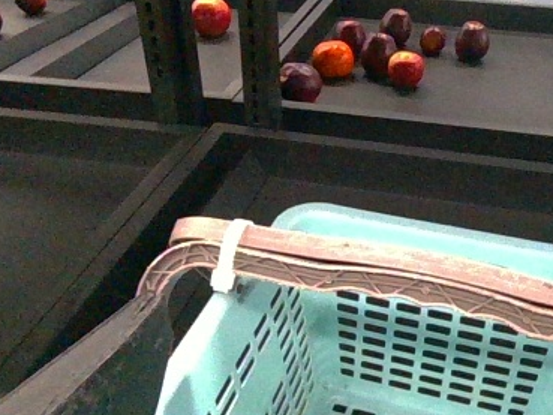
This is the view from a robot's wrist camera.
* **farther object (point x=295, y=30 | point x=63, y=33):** Point x=63, y=33
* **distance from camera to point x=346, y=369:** 56.1 centimetres
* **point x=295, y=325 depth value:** 49.2 centimetres
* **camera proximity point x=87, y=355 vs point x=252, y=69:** Point x=87, y=355
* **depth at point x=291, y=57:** 120.8 centimetres
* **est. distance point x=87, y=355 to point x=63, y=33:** 164.1 centimetres
